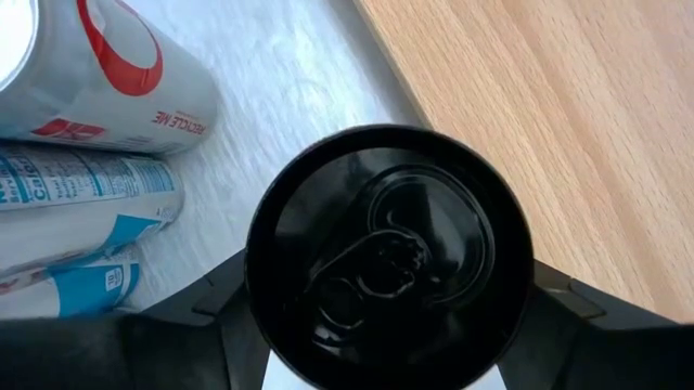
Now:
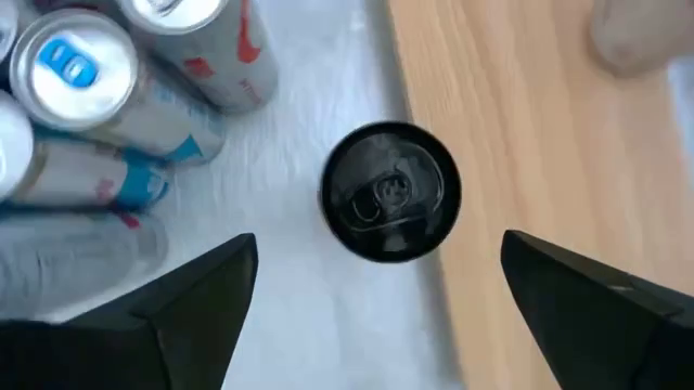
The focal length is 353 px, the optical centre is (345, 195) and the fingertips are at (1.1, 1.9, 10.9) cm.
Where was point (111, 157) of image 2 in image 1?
[24, 287]
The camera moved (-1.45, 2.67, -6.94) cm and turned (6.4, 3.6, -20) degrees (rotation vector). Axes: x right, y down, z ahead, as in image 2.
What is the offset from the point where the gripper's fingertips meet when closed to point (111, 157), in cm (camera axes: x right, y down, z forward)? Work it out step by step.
Same point in image 1: (24, 287)
Lens distortion: small
Corrected for the turn = (24, 287) rotated by (-6.4, -3.6, 20) degrees = (-46, 206)
Shift in x = -46 - 111 = -157 px
Pixels from centre = -46 - 345 = -391 px
Depth = (focal length * move right - pixels from centre * move ahead) / shift = (353 * (-1.45) - (-391) * (-6.94)) / (-157) = (-511.85 - 2713.54) / (-157) = -3225.39 / (-157) = 20.5 cm
Right of the camera: about -13.8 cm
Down from the camera: about -2.2 cm
Offset = (right, down, depth) - fingertips = (-13.8, -2.2, 20.5) - (1.1, 1.9, 10.9) = (-14.9, -4.1, 9.6) cm
Between the fingers? no
